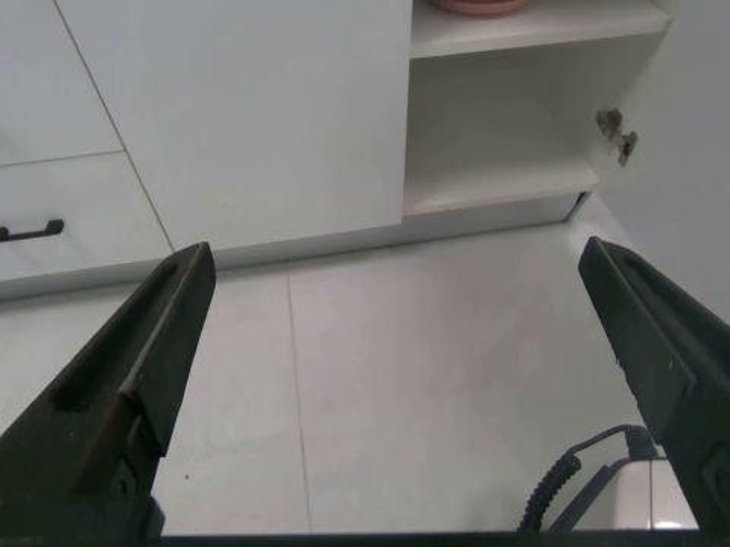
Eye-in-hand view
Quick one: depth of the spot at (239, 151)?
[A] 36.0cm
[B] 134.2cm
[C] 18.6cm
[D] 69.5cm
[D]
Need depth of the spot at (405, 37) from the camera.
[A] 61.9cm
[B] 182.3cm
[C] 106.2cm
[A]
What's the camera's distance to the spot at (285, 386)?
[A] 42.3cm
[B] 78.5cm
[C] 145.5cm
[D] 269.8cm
[B]
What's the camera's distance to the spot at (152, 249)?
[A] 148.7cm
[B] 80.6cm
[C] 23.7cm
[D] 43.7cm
[B]
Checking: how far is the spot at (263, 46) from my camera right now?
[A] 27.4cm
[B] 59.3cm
[B]
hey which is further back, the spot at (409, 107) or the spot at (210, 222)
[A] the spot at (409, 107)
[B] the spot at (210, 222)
[A]
